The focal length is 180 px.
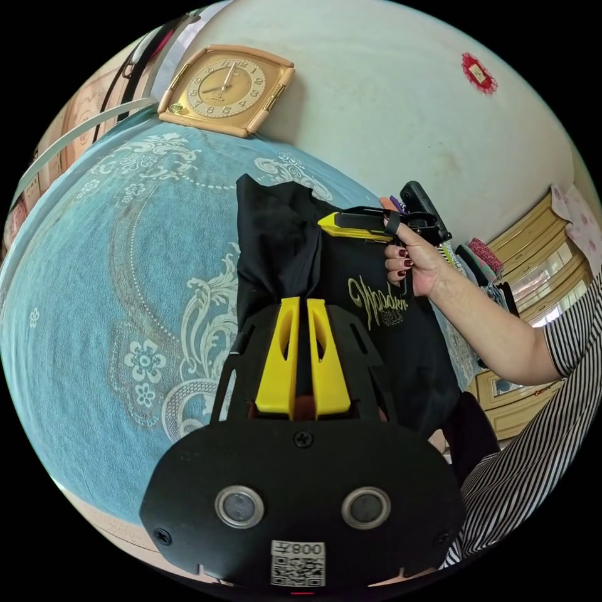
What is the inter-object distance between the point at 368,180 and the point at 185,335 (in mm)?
1000

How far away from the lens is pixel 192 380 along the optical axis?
0.436 ft

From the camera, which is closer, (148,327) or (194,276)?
(148,327)

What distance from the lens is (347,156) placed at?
0.627m

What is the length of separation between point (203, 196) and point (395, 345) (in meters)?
0.443

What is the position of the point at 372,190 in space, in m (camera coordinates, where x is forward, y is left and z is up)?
(0.781, -0.367, 0.623)

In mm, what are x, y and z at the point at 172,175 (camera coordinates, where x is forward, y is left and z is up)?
(213, 241, 240)

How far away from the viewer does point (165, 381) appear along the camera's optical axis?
11.9cm

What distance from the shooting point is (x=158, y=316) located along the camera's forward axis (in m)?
0.137

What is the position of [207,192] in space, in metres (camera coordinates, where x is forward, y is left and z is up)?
(0.240, 0.166, 0.197)

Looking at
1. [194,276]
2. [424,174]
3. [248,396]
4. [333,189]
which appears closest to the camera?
[248,396]

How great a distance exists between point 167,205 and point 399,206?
35.98 inches

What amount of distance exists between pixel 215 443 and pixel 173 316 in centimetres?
14.8

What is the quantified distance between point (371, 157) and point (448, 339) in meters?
0.873

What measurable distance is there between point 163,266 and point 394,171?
3.408 ft

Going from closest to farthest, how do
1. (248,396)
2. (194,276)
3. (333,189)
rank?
(248,396)
(194,276)
(333,189)

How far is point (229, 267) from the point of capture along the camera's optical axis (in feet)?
0.677

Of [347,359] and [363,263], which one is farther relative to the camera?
[363,263]

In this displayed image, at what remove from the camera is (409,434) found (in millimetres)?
45

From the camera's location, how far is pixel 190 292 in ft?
0.547

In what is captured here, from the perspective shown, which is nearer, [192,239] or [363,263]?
[192,239]

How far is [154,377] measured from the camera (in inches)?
4.50

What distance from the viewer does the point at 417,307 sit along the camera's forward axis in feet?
1.423
